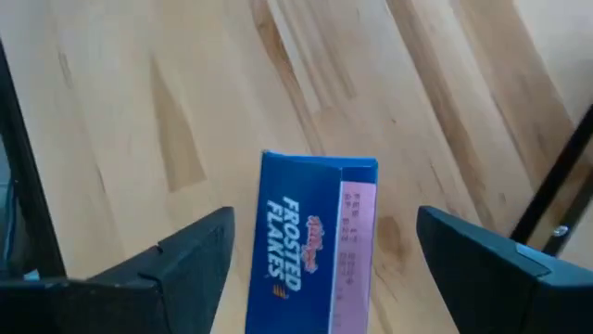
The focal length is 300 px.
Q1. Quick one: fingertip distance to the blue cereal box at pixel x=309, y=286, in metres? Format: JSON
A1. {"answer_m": 0.024}

